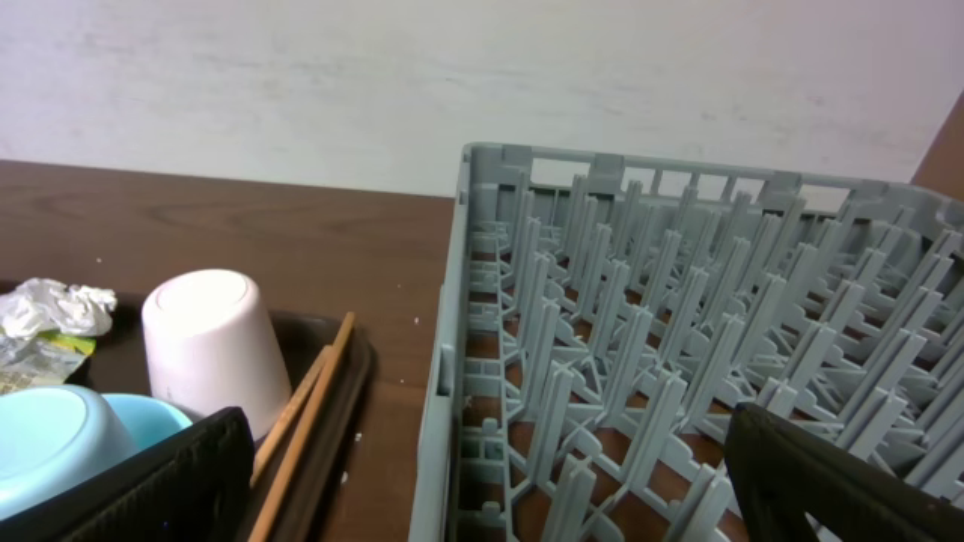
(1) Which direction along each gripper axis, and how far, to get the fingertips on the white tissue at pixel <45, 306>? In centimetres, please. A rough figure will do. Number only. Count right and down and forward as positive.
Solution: [-27, 8, 19]
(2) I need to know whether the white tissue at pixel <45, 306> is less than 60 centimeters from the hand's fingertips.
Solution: Yes.
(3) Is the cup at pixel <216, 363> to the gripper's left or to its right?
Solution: left
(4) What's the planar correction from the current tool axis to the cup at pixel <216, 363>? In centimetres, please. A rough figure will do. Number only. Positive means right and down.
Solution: [-14, 8]
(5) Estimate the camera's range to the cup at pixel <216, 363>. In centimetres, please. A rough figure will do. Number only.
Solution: 25
